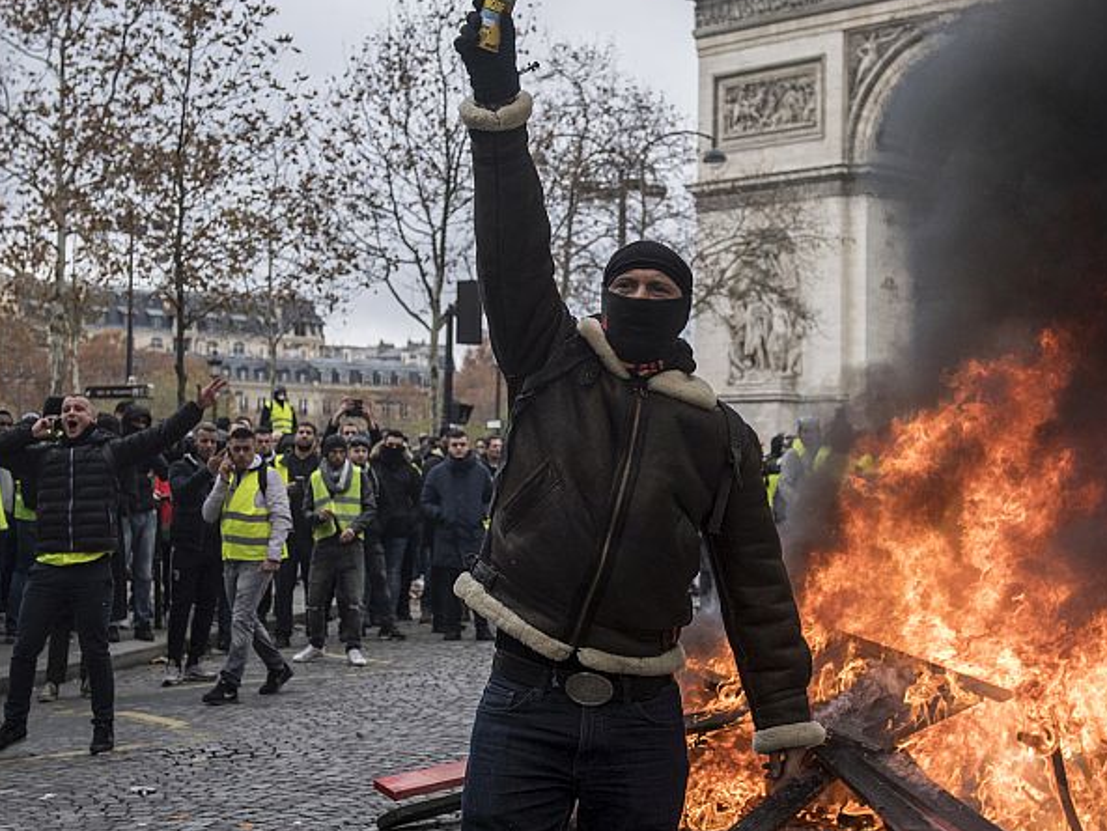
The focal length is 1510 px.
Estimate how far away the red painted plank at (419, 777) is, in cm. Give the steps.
Edge pixels: (373, 789), (465, 768)
True size: about 39.1 cm
Size in pixels = sqrt((465 - 373)^2 + (789 - 768)^2) = 94 px
Distance from the camera = focal length * true size / size in pixels = 1510 * 39.1 / 94 = 628.1 cm
